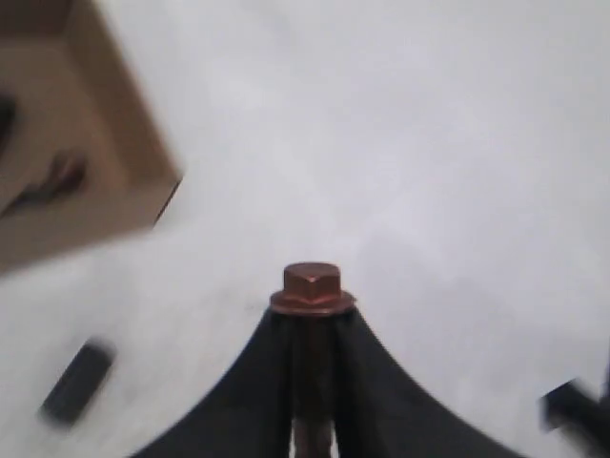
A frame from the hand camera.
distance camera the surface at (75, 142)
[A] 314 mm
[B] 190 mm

[A]

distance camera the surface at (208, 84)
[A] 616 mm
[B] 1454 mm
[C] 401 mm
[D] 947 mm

[C]

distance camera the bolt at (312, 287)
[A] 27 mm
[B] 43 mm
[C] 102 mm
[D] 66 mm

[C]

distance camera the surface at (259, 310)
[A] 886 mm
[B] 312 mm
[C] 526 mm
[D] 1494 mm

[B]

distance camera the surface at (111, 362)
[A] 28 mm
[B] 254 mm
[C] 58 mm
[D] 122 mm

[B]

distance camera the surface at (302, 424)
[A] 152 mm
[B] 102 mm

[B]

